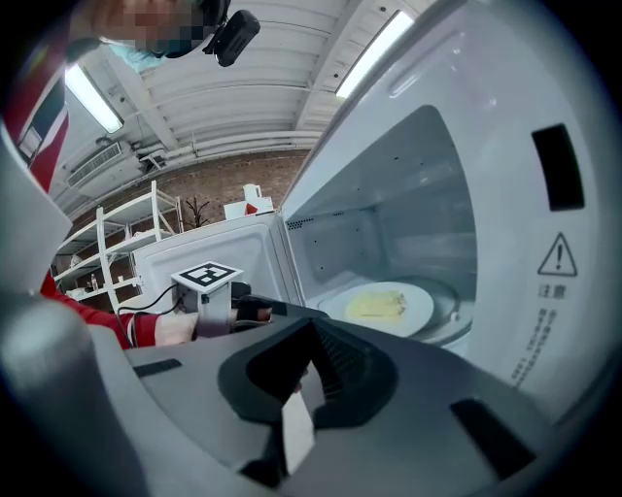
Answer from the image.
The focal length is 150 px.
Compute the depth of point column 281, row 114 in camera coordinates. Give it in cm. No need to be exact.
Approx. 164 cm.

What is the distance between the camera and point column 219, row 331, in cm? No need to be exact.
Approx. 11 cm.

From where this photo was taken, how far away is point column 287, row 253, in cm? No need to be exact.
Approx. 30 cm.

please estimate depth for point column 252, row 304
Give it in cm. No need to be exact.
Approx. 15 cm.

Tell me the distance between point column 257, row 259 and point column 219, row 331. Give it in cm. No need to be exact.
Approx. 18 cm.

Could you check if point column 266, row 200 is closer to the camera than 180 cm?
Yes.

